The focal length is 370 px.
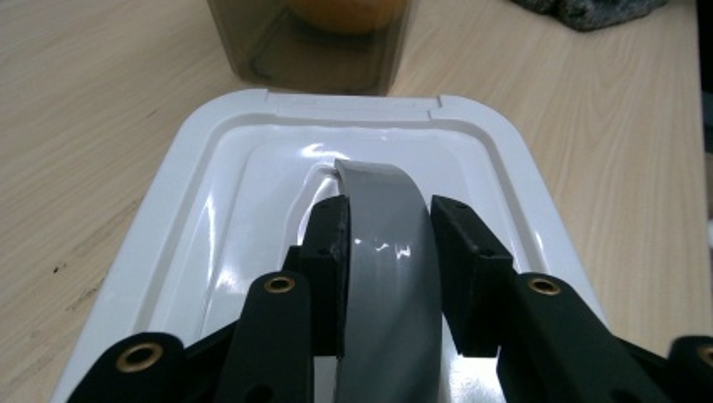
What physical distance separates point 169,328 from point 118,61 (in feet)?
0.792

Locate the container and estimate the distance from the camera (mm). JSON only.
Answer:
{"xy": [310, 51], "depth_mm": 242}

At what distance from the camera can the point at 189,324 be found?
0.160m

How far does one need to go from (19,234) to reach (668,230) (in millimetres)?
354

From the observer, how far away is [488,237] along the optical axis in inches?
3.07

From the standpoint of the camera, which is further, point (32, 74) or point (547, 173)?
point (32, 74)

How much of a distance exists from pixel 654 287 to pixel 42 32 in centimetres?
48.4

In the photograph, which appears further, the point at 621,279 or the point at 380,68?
the point at 380,68

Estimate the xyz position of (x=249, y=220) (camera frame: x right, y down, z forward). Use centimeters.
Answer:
(-5.3, 0.9, 18.1)

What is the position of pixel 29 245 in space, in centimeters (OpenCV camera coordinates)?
(-16.7, 2.3, 18.5)

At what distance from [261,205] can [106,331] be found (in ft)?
0.267

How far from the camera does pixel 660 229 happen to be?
0.207m

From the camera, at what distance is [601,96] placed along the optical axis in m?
0.287

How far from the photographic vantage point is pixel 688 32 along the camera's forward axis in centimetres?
35.9

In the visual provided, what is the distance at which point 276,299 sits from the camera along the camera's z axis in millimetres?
64

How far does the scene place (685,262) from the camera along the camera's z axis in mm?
194

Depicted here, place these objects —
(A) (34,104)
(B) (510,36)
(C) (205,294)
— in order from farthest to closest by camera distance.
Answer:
(B) (510,36), (A) (34,104), (C) (205,294)

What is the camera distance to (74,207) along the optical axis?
0.659 ft

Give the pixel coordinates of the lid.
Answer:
(244, 168)
